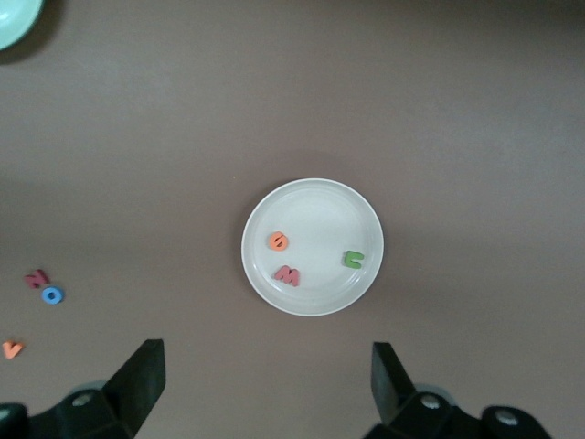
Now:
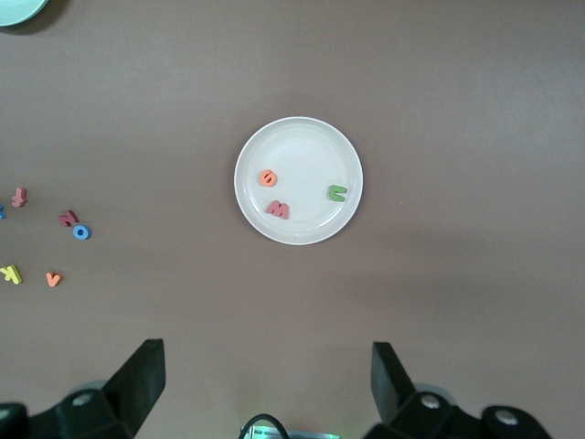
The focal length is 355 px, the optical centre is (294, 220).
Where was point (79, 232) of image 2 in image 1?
[50, 296]
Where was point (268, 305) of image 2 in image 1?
[269, 378]
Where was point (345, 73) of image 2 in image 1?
[368, 132]
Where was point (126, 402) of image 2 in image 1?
on the gripper
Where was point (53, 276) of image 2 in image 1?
[12, 346]
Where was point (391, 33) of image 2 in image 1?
[419, 94]
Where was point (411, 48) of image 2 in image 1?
[439, 110]
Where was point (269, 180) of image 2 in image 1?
[279, 244]
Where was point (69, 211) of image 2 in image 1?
[38, 271]
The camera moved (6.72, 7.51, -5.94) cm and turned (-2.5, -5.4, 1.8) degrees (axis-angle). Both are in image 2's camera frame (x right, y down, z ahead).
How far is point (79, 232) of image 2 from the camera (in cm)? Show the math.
Match in image 1: (50, 296)
Lens distortion: small
Without the rotation = (50, 296) rotated by (2.5, 5.4, -1.8) degrees = (100, 283)
Disparity in y = 283 − 232 = 51 px
Pixels from centre = 283 − 220 = 63 px
Depth = (focal length × move down − pixels from centre × move ahead) / disparity = (355 × 7.51 − 63 × (-5.94)) / 51 = (2666.05 − (-374.22)) / 51 = 3040.27 / 51 = 59.6 cm
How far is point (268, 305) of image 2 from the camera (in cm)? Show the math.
Match in image 1: (269, 378)
Lens distortion: small
Without the rotation = (269, 378) rotated by (2.5, 5.4, -1.8) degrees = (307, 360)
Disparity in y = 360 − 305 = 55 px
Pixels from centre = 360 − 220 = 140 px
Depth = (focal length × move down − pixels from centre × move ahead) / disparity = (355 × 7.51 − 140 × (-5.94)) / 55 = (2666.05 − (-831.6)) / 55 = 3497.65 / 55 = 63.6 cm
